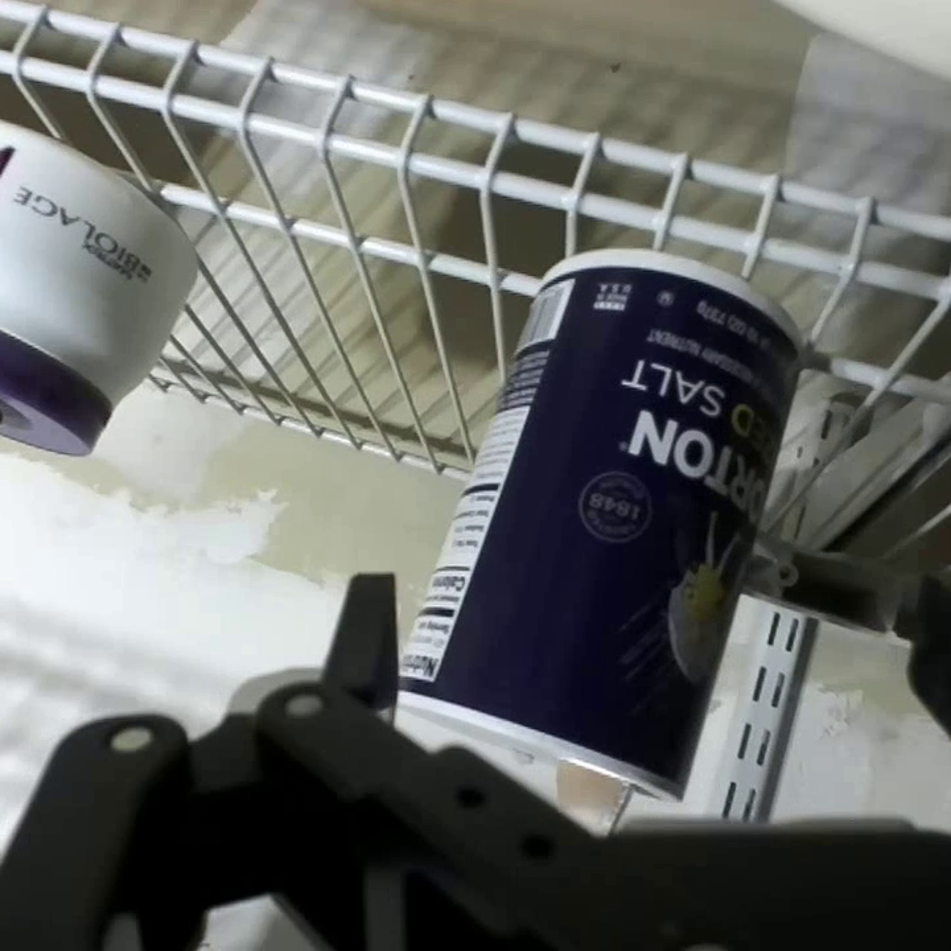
**Looking from the camera, on which side of the Morton salt canister would you find the Biolage jar, right or left?
Options: left | right**
left

**To avoid crossing, the arm entering from the image's right edge should take which object, the Morton salt canister or the Biolage jar?
Options: the Biolage jar | the Morton salt canister**
the Morton salt canister

**Ranking the objects by how close they appear to the image's bottom edge, closest first, does the Biolage jar rank above the Morton salt canister?
Options: yes | no**
no

**Which is nearer to bumping into the top border of the picture: the Morton salt canister or the Biolage jar?
Options: the Morton salt canister | the Biolage jar**
the Biolage jar

